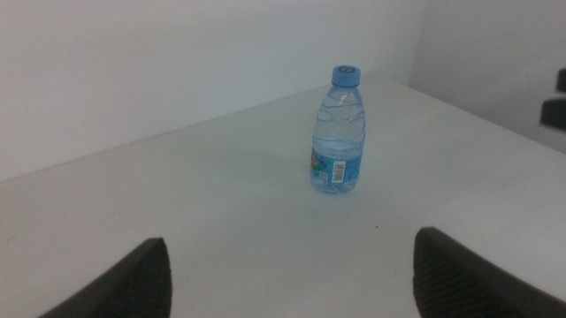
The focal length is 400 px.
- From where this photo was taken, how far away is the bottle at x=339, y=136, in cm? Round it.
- 48 cm.
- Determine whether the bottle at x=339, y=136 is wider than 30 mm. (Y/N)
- Y
